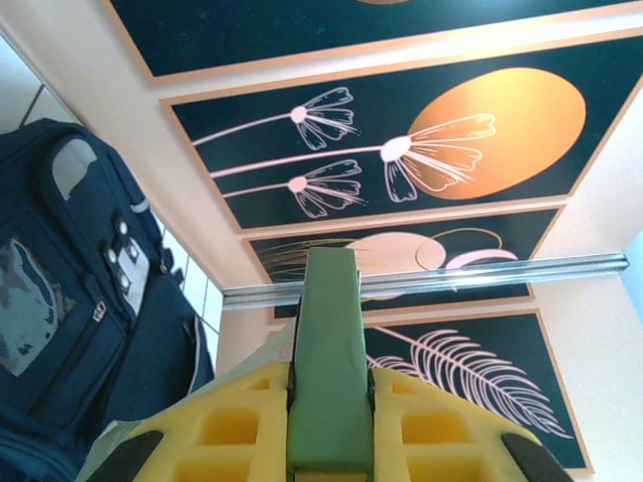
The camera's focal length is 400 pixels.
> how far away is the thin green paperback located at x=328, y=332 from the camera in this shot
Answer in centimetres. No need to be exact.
11 centimetres.
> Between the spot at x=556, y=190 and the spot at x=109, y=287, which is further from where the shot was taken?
The spot at x=556, y=190.
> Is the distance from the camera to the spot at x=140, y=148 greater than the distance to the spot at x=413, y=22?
Yep.
